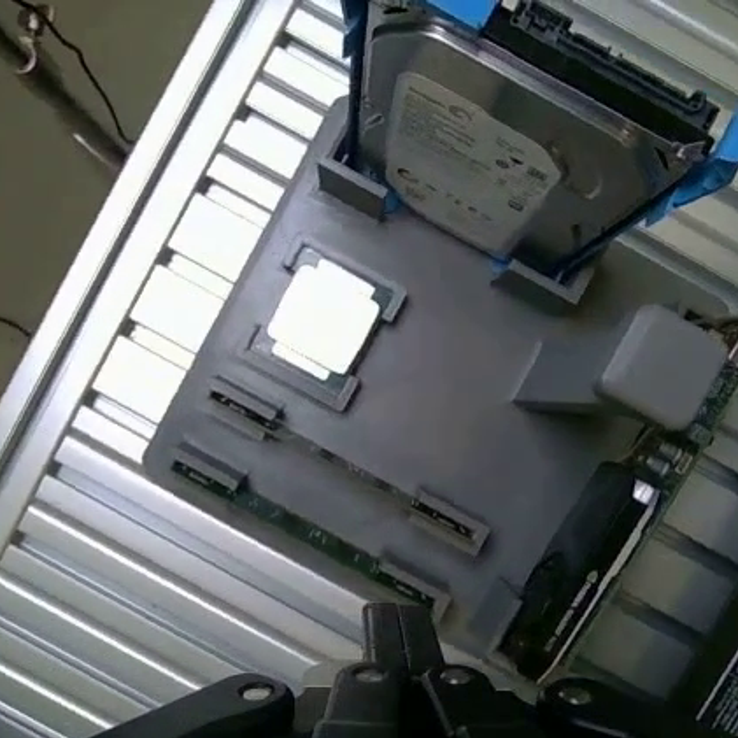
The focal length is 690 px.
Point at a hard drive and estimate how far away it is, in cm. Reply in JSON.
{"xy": [510, 130], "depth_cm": 21.0}
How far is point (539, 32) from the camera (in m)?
0.182
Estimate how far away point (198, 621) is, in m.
0.345
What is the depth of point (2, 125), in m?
1.180
